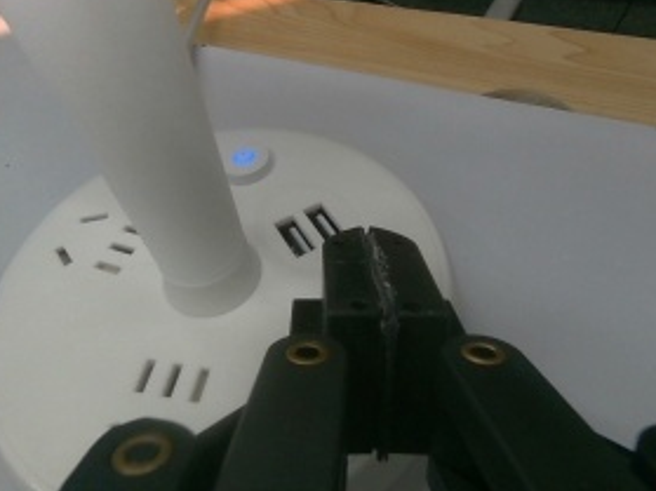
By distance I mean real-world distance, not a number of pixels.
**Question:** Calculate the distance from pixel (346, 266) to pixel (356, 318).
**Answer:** 1.5 cm

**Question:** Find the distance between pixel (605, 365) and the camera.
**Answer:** 13.5 cm

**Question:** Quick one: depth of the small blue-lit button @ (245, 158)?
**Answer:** 14.8 cm

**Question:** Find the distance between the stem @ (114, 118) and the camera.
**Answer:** 7.6 cm

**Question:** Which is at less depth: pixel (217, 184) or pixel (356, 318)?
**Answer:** Pixel (356, 318)

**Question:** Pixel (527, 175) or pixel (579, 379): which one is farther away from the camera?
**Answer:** Pixel (527, 175)

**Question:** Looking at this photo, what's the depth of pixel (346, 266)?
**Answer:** 9.0 cm

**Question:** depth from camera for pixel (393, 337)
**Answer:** 7.6 cm

